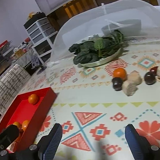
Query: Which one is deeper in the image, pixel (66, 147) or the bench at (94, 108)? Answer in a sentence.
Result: In this photo, of the bench at (94, 108) and pixel (66, 147), the more distant one is the bench at (94, 108).
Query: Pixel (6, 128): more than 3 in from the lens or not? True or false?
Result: True
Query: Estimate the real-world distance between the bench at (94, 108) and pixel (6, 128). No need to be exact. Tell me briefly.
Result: From the bench at (94, 108) to pixel (6, 128) it is 7 in.
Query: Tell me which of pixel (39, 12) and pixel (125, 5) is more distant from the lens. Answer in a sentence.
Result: Between pixel (39, 12) and pixel (125, 5), the object deeper in the scene is pixel (39, 12).
